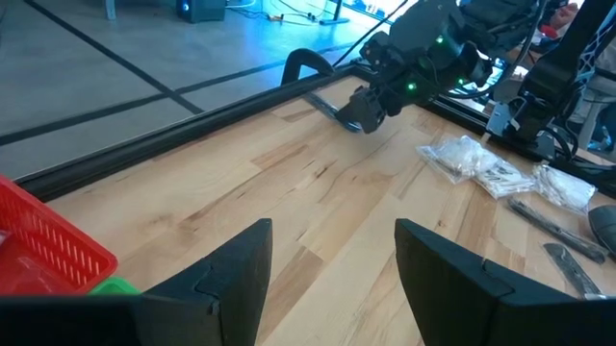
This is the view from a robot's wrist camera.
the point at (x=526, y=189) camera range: 0.47 m
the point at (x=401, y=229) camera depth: 0.10 m
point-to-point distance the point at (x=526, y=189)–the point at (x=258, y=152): 0.41 m
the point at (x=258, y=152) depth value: 0.41 m
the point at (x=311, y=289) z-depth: 0.27 m
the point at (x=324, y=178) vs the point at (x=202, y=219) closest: the point at (x=202, y=219)
